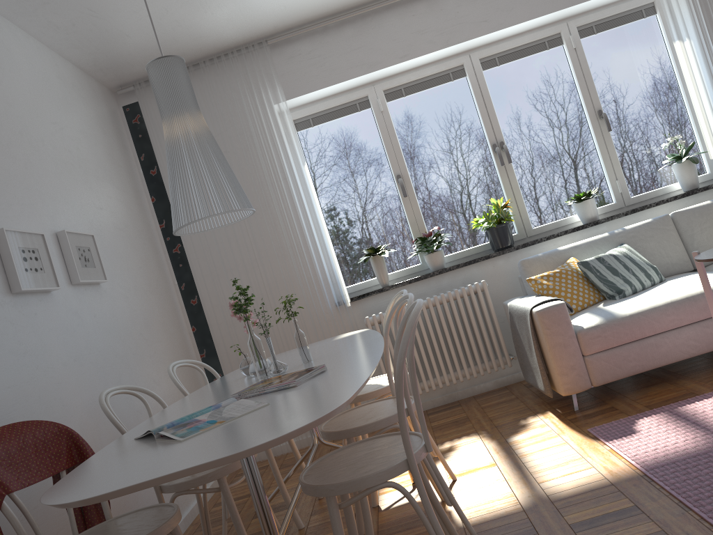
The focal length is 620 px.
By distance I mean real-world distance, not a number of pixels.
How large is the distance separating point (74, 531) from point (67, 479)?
60cm

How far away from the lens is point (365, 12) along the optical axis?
447 centimetres

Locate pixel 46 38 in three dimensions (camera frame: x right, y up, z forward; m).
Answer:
(-1.79, 1.38, 3.56)

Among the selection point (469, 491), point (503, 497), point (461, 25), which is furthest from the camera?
point (461, 25)

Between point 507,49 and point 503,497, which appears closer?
point 503,497

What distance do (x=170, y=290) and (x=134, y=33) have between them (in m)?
1.72

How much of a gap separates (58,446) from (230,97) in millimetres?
3017

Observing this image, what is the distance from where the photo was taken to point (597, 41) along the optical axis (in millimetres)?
4657

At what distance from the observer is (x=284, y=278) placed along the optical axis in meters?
4.42

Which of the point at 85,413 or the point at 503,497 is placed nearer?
the point at 503,497

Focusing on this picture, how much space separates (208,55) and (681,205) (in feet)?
11.6

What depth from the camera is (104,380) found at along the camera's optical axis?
3088 millimetres

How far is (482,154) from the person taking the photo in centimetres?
470

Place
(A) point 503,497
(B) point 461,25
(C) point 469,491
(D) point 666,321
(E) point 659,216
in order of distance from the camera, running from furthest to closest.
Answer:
(B) point 461,25 > (E) point 659,216 > (D) point 666,321 > (C) point 469,491 > (A) point 503,497

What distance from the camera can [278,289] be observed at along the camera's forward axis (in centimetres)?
445

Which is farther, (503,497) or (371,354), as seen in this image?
(503,497)

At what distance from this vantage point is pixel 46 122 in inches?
131

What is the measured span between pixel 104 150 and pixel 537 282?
289 centimetres

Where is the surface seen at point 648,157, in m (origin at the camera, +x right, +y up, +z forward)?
(2.20, 0.91, 4.64)

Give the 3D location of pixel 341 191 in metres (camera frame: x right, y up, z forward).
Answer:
(-0.12, 0.67, 4.74)

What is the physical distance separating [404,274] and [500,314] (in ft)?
2.53

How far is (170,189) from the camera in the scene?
210 centimetres

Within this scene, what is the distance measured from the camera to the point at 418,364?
4250 millimetres
